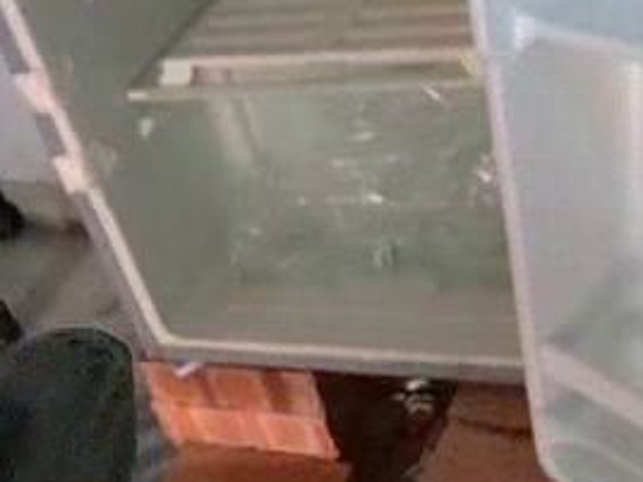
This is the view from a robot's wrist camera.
Please tell me the depth of the slatted white shelf seen at (x=322, y=1) as seen from the camera. (Unit: centimetres) 84 cm
Let me know the depth of the surface at (x=22, y=456). (Unit: centimetres) 7 cm
Looking at this photo, what's the depth of the surface at (x=308, y=459), in centimetres? 99 cm
How far off is the surface at (x=500, y=121) from whoever took this picture, in centimetres? 50 cm
Please tell me the depth of the surface at (x=517, y=39) as seen from the camera. (Unit: centimetres) 47 cm
What's the spatial distance between the slatted white shelf seen at (x=322, y=1) and the surface at (x=363, y=58), in centimetres? 12 cm
The surface at (x=363, y=58) is how far from the camera, in centimetres? 75 cm
What's the depth to the surface at (x=337, y=236), in centimetres? 91 cm
